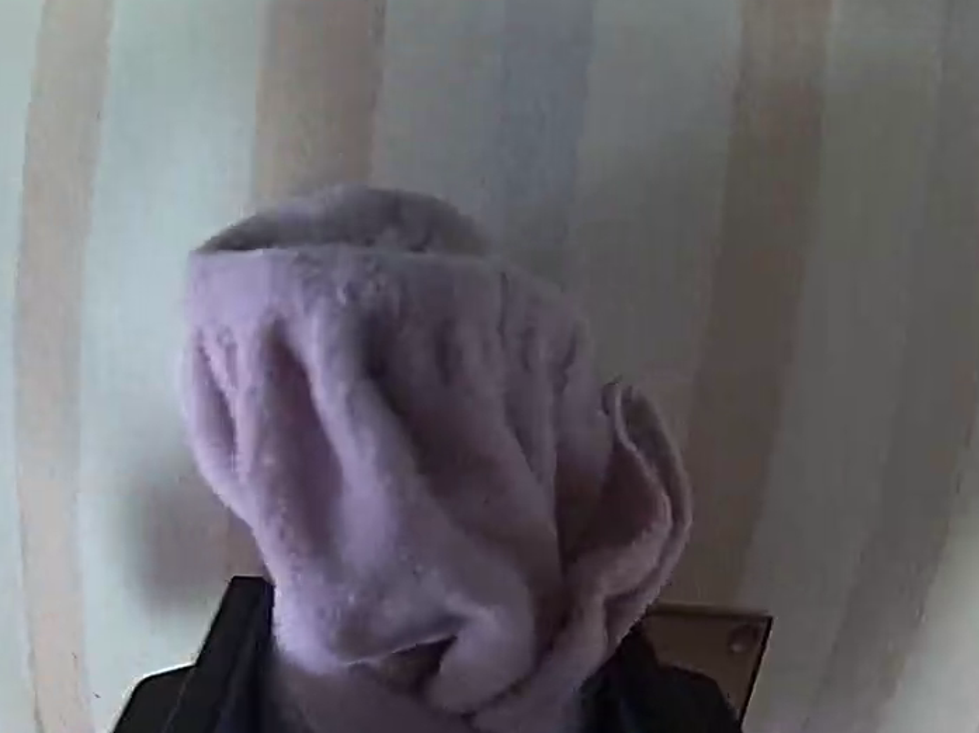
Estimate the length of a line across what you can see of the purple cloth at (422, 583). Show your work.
Actual size: about 4.3 cm
Endpoints: (275, 593), (670, 567)
Size in the image = sqrt((670 - 275)^2 + (593 - 567)^2) = 396 px
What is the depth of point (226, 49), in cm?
8.9
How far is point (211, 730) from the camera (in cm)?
7.9
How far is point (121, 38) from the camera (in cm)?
8.9
